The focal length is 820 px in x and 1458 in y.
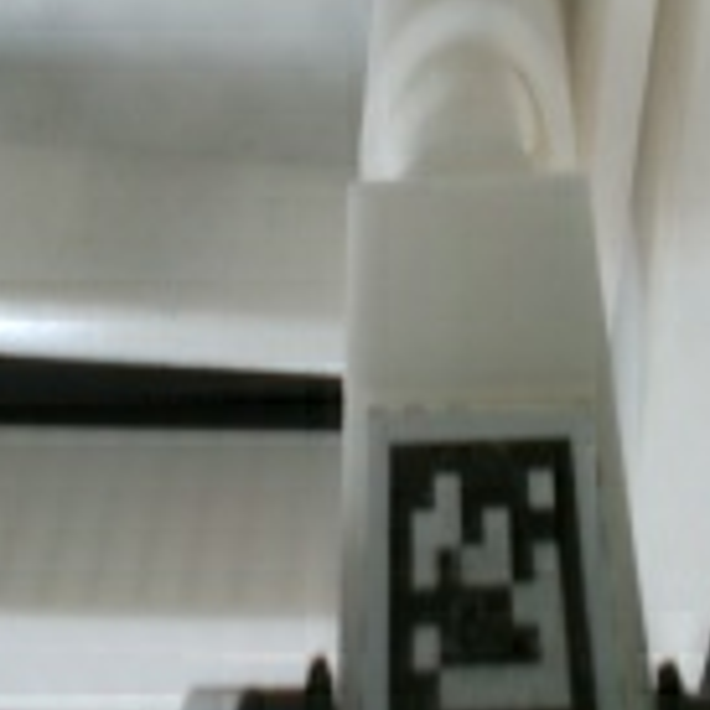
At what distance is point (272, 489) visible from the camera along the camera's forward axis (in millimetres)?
186

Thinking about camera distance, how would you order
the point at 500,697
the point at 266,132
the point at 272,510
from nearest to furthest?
the point at 500,697 → the point at 266,132 → the point at 272,510

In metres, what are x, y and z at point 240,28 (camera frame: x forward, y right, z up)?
(0.151, -0.021, 0.034)

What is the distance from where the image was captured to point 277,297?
146mm

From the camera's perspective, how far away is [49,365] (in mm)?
192

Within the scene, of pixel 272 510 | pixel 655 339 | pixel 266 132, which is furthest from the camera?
pixel 272 510

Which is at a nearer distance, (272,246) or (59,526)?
(272,246)

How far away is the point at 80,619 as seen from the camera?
17.9 centimetres

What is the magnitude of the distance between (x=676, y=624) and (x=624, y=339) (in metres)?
0.04

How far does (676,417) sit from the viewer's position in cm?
14.5

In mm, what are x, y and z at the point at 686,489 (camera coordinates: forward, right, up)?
(152, 63, -15)

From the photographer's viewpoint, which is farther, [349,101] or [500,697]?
[349,101]

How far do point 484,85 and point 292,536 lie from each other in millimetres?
98

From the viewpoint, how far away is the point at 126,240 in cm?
15.3

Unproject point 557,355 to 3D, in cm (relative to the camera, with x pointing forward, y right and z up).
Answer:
(8.2, 2.1, 0.0)

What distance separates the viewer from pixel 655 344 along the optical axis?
0.14 meters

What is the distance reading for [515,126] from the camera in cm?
9.6

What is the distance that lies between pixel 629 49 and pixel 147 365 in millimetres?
115

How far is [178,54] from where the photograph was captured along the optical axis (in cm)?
15.5

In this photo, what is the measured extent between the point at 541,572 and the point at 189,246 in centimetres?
9.2

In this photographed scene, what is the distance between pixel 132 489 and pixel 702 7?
0.13 m

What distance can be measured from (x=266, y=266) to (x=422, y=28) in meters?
0.06
